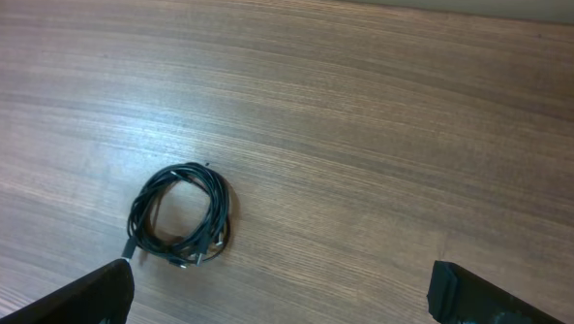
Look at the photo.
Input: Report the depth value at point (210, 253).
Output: Its depth is about 38.8 cm.
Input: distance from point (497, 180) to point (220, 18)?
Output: About 43.6 cm.
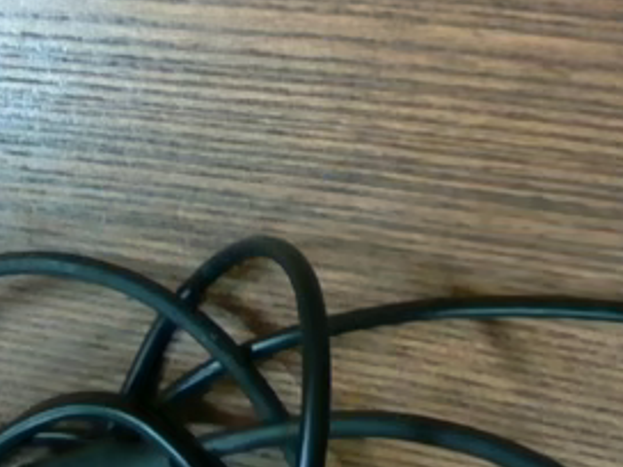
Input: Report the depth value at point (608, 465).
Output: Its depth is about 12.0 cm.
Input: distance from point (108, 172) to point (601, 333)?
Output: About 8.9 cm.
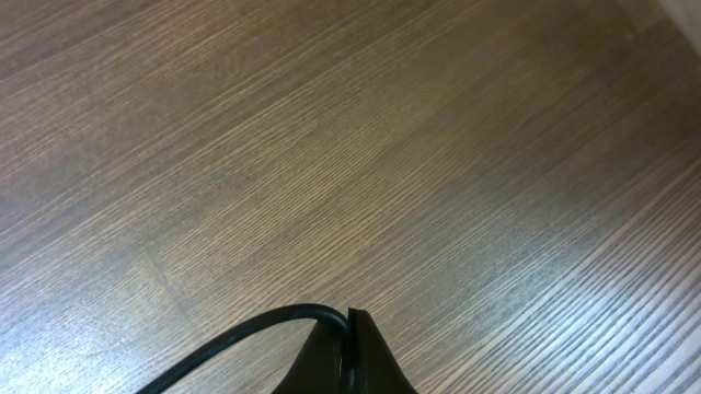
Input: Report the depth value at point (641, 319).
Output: Its depth is about 29.4 cm.
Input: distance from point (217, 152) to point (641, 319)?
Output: About 37.4 cm.
